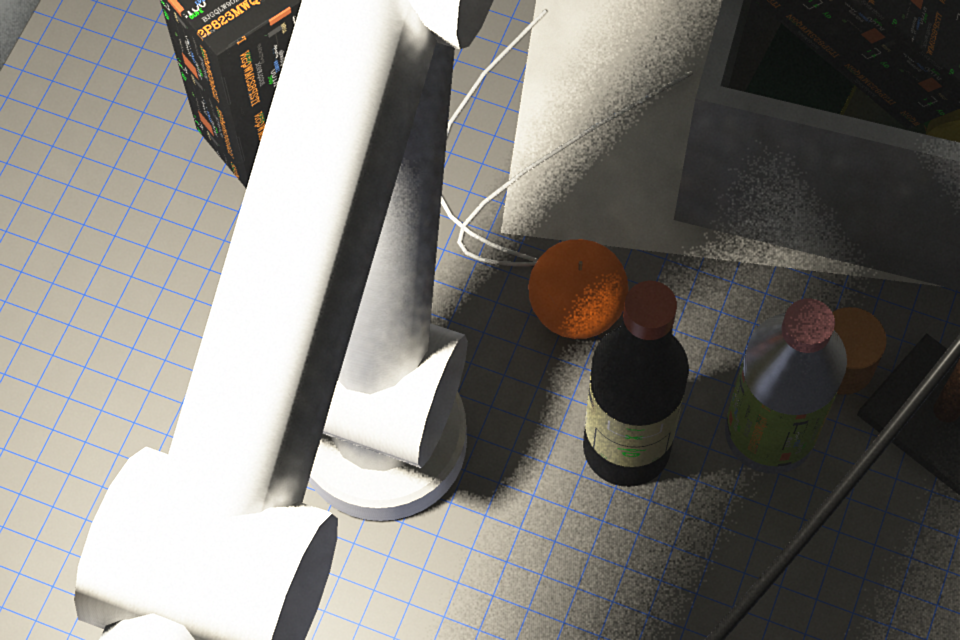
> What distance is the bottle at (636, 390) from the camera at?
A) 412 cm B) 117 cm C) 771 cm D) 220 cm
B)
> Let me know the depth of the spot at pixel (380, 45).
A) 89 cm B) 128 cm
A)
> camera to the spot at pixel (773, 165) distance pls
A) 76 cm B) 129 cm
B)
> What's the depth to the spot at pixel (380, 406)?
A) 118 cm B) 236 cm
A)
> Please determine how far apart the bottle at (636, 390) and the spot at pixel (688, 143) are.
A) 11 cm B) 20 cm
B)
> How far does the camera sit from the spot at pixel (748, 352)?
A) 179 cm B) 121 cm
B)
